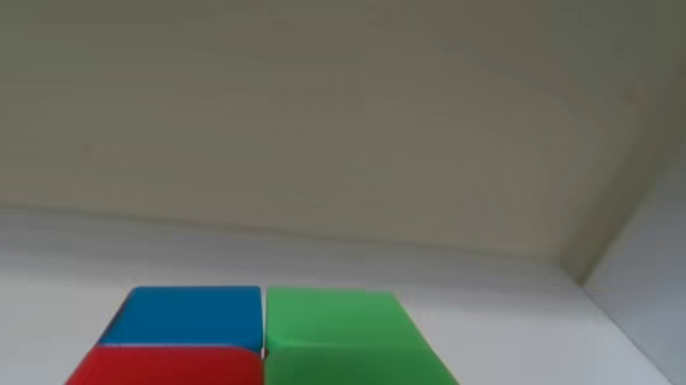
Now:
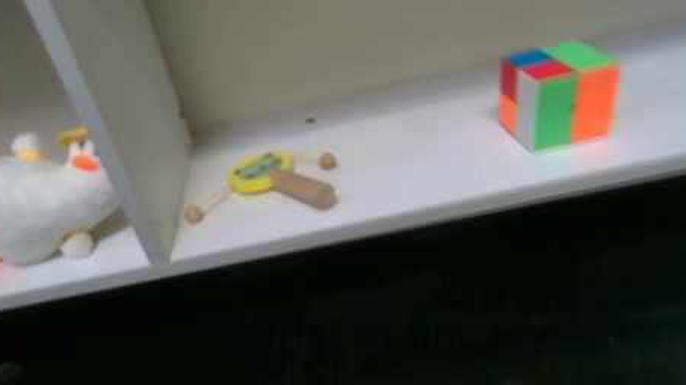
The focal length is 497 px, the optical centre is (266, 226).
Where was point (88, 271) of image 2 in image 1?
out of view
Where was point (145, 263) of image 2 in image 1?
out of view
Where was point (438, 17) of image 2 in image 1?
[134, 150]
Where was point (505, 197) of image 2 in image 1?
out of view
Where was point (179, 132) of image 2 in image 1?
out of view
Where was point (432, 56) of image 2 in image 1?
[120, 199]
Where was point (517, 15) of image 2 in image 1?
[248, 185]
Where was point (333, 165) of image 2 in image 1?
out of view
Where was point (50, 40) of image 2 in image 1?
out of view
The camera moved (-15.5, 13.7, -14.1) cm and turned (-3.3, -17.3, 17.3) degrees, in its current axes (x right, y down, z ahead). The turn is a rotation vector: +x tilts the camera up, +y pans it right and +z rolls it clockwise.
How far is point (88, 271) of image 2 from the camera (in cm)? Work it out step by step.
Match in image 1: out of view, so can't triangulate
Estimated depth ≈ 33.6 cm
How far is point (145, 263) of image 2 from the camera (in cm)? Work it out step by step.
Match in image 1: out of view, so can't triangulate
Estimated depth ≈ 32.7 cm
